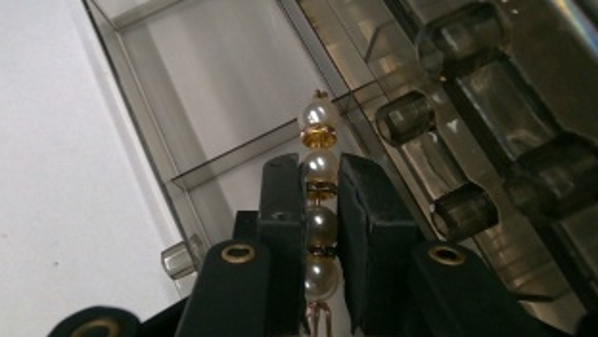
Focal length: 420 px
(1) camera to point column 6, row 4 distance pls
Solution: around 17 centimeters
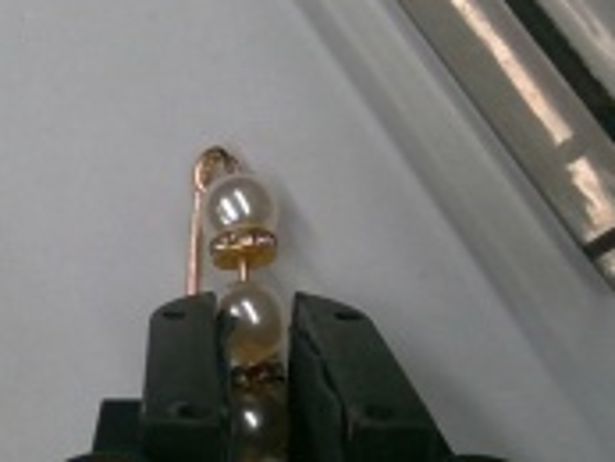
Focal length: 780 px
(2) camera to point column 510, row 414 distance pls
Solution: around 12 centimeters
